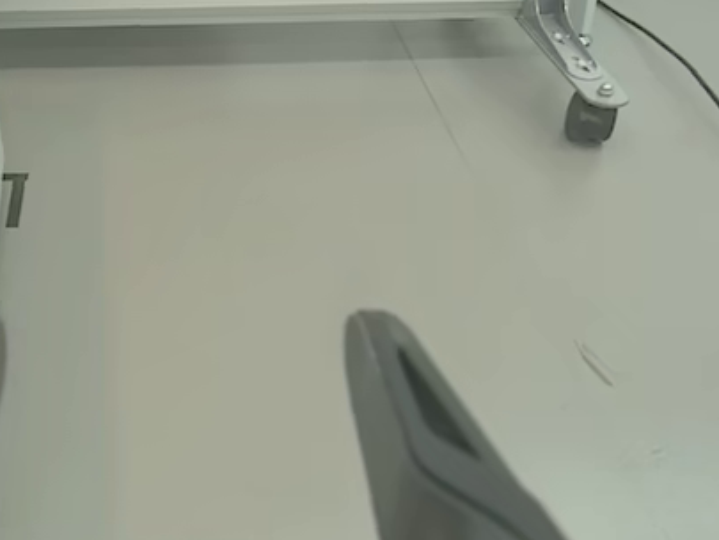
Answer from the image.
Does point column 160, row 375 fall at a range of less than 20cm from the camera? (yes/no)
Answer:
no
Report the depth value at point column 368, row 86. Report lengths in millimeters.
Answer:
approximately 952mm
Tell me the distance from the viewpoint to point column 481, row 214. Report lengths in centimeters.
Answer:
approximately 81.3cm
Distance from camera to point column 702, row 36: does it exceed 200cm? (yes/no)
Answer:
no
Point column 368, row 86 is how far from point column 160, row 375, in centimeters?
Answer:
approximately 45.9cm
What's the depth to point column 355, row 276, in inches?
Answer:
approximately 28.5in
